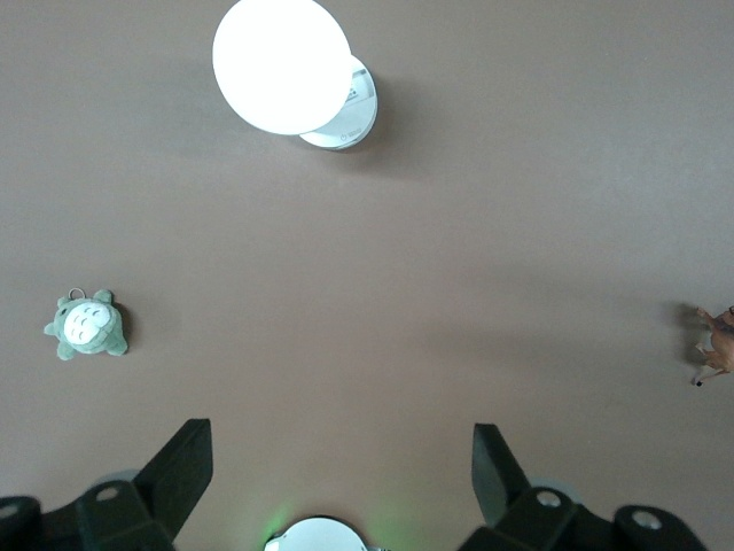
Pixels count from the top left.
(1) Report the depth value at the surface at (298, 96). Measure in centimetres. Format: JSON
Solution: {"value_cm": 38}
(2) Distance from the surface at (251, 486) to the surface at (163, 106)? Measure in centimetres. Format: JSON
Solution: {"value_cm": 59}
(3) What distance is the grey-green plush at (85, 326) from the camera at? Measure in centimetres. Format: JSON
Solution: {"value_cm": 61}
